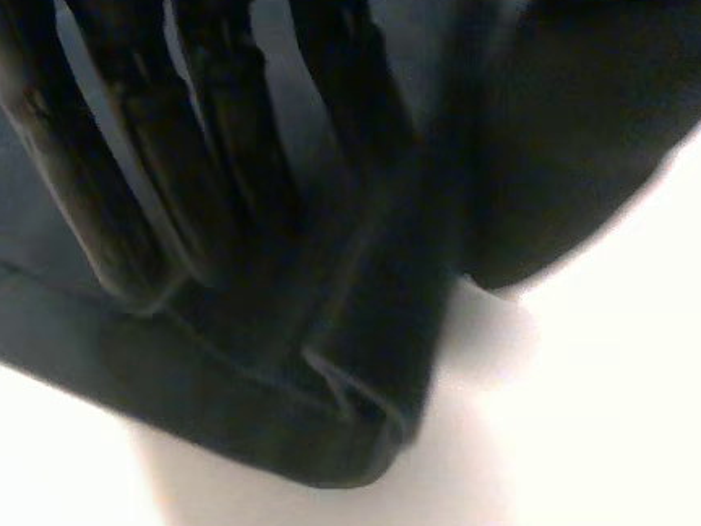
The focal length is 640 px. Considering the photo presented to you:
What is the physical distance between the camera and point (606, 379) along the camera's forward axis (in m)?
0.228

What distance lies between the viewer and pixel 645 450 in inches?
8.44

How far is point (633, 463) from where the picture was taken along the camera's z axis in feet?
0.695

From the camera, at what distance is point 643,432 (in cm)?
21.7

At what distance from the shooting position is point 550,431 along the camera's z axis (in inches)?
8.57

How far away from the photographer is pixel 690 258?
0.835 feet

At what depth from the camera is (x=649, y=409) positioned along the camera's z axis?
222mm

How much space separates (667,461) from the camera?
21.2 cm
